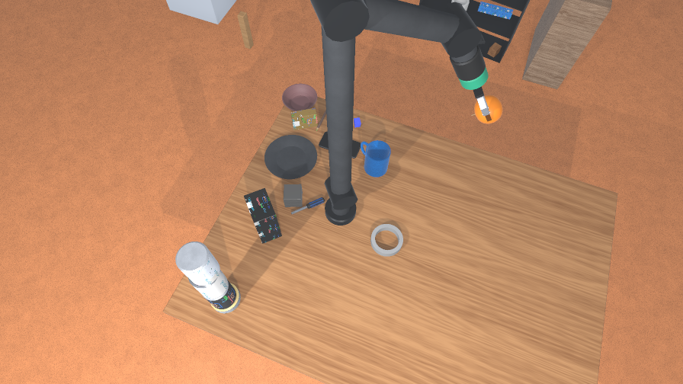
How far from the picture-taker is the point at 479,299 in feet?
4.208

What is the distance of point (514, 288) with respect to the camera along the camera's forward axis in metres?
1.300

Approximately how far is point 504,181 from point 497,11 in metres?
1.482

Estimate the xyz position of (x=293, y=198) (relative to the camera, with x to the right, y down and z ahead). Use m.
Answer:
(-0.152, 0.021, 1.372)

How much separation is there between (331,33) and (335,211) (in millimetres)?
734

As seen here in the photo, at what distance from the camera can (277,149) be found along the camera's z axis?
151.6 centimetres

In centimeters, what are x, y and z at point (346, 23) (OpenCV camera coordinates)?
(0.8, -27.1, 68.8)

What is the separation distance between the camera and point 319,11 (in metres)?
0.686

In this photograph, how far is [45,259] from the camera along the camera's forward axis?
6.548ft

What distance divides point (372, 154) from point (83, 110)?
183.3 cm

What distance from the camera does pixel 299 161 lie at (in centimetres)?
149.9

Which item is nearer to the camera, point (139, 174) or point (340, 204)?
point (340, 204)

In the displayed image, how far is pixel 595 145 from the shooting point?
7.645ft

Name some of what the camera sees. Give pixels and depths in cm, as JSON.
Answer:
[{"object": "mug", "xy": [376, 153], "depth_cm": 148.9}, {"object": "plate", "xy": [290, 157], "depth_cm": 150.6}, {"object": "box", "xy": [304, 119], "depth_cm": 152.2}, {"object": "screwdriver", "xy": [311, 204], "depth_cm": 140.5}]

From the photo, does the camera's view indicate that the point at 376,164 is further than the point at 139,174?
No

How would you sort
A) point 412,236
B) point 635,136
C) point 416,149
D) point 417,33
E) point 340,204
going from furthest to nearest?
1. point 635,136
2. point 416,149
3. point 412,236
4. point 340,204
5. point 417,33

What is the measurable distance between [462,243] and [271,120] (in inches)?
55.11

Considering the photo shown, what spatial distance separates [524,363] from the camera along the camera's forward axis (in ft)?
3.936
